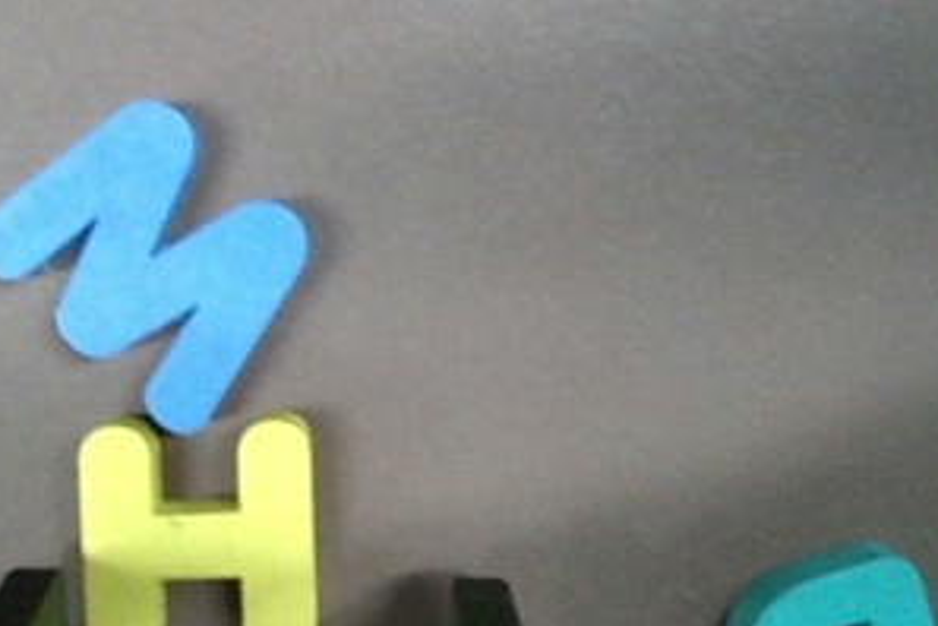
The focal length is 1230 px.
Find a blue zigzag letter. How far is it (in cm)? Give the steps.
Pixel: (150, 270)
Edge pixels: (52, 164), (258, 346)
Size in pixels = √((258 − 52)² + (346 − 164)²) = 275 px
Real size ≈ 3.5 cm
Distance = focal length × real size / size in pixels = 1230 × 3.5 / 275 = 15.7 cm
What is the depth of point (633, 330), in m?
0.163
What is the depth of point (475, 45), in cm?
16.3
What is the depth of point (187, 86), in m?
0.162
